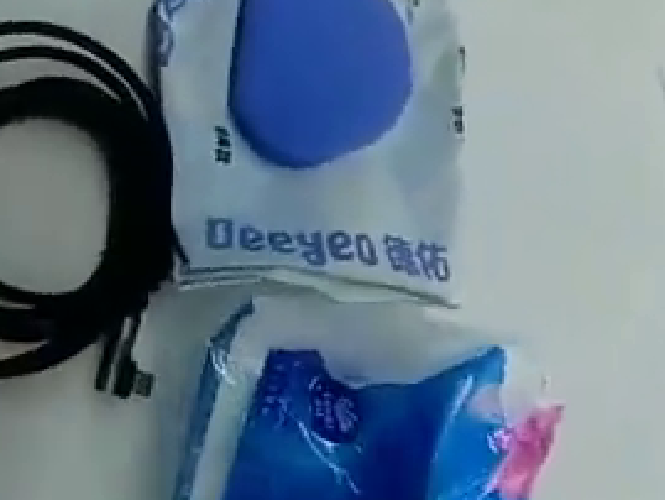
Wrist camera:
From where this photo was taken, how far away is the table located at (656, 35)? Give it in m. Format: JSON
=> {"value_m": 0.403}
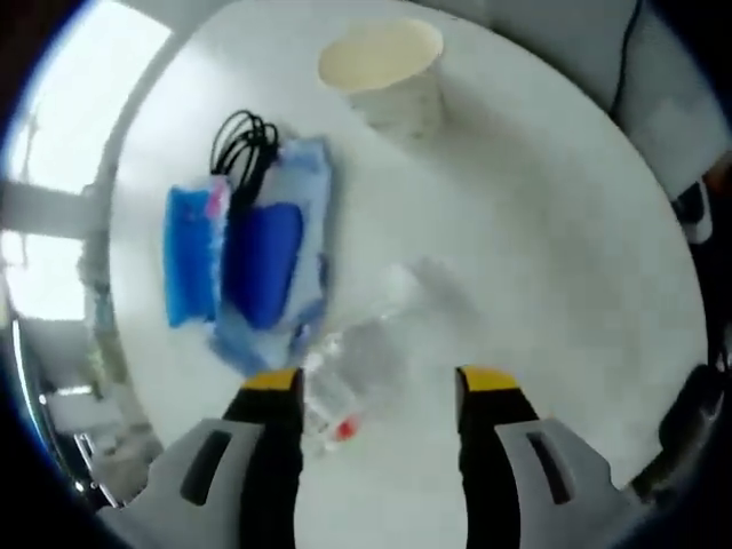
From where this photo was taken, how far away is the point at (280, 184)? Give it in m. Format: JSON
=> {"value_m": 0.189}
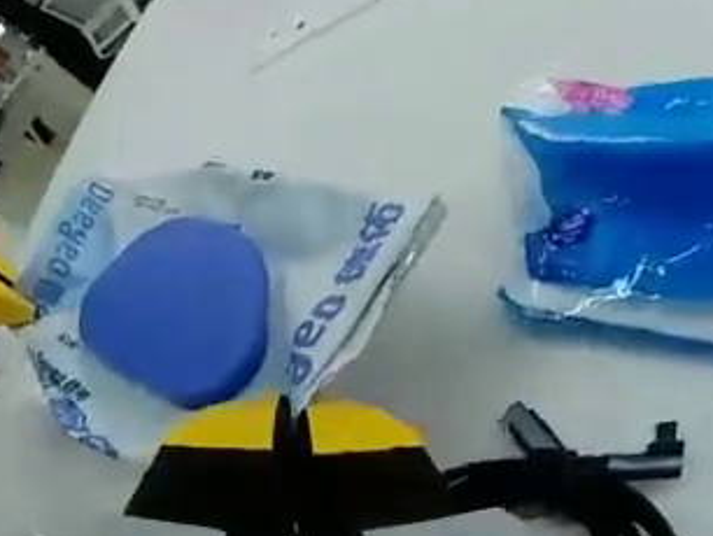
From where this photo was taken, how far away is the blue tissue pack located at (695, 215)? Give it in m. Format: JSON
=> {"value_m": 0.132}
